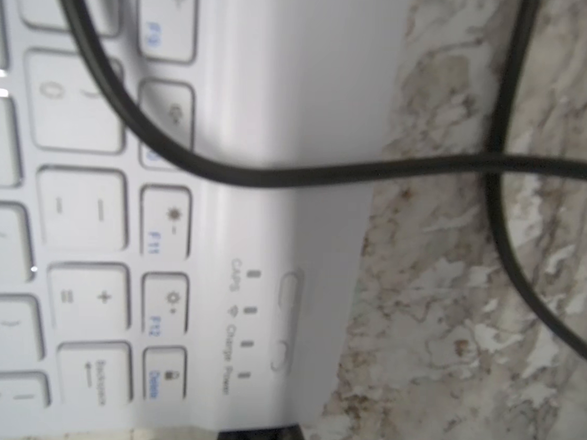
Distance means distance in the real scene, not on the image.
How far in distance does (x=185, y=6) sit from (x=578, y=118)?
90 mm

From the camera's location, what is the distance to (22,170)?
5.6 centimetres

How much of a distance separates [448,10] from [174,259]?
0.229 ft

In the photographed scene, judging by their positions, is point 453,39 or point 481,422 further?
point 481,422

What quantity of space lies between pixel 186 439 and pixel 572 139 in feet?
0.383

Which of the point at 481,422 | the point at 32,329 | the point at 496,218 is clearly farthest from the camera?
the point at 481,422

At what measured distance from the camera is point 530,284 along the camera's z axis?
99 mm

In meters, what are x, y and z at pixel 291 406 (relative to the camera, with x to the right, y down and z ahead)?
(-0.001, 0.044, 0.087)

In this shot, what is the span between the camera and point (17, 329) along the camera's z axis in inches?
2.44

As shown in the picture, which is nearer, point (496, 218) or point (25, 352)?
point (25, 352)

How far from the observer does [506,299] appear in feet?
0.337

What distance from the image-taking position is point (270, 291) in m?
0.074

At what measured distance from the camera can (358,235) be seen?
3.13 inches

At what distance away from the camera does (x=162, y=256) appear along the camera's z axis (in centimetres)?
6.7

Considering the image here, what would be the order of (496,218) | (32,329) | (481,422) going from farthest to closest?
(481,422), (496,218), (32,329)

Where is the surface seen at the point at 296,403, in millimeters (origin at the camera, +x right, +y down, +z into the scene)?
(1, 43, 87)

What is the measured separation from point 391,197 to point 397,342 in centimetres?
3.8

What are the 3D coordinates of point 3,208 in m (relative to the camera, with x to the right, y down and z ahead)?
(-0.051, -0.002, 0.056)

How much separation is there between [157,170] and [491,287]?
0.089m

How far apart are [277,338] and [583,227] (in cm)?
8.5

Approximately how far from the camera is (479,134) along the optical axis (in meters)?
0.085

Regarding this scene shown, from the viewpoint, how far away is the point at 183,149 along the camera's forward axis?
6.0cm
